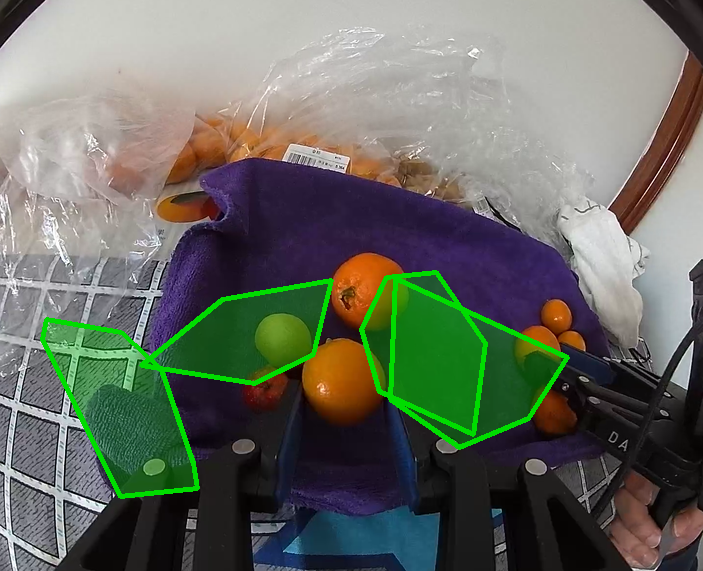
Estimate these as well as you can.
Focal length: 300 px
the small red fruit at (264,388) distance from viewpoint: 11.6 cm
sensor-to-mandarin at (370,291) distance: 15.0 cm
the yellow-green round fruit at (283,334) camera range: 13.1 cm
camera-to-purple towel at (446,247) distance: 25.5 cm
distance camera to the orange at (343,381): 10.1 cm
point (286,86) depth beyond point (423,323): 4.5 cm
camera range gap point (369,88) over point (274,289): 8.3 cm
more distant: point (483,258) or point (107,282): point (483,258)
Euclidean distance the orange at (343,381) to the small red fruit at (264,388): 3.8 cm
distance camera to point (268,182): 20.3 cm
